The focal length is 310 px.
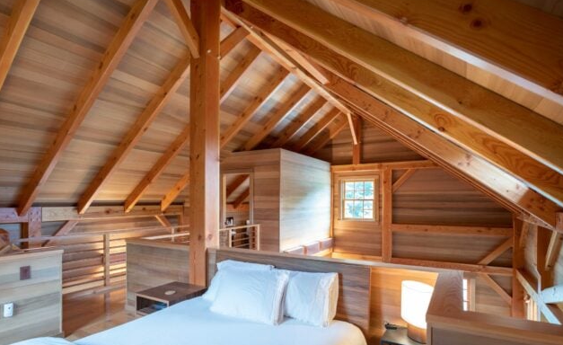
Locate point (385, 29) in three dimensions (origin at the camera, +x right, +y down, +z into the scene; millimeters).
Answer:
(481, -662, 1417)

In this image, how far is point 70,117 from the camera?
3529 millimetres

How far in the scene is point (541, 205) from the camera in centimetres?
257

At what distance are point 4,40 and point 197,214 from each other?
222cm

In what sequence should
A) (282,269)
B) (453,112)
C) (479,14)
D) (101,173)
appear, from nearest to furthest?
(479,14) → (453,112) → (282,269) → (101,173)

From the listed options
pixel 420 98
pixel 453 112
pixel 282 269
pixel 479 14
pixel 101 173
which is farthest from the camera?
pixel 101 173

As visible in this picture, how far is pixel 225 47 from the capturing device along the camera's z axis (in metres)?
3.61

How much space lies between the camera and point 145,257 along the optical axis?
337 cm

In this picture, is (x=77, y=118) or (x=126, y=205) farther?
(x=126, y=205)

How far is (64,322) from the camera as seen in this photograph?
359 cm

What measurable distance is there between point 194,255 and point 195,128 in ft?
4.03

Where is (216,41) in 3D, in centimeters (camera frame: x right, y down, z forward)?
(-64, -129, 302)

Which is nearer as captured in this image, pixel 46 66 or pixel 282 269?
pixel 282 269

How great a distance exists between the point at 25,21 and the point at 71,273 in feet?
13.8

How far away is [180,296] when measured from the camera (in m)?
2.57

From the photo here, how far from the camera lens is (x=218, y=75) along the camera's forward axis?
306 centimetres

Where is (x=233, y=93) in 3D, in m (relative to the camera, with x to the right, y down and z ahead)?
(-0.74, -1.22, 4.73)

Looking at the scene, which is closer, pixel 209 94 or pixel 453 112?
pixel 453 112

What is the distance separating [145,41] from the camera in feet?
11.2

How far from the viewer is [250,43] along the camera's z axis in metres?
4.11

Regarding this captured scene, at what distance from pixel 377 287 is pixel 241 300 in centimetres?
102

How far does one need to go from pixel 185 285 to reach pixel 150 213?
3.79 meters

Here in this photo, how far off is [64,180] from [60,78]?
176 cm
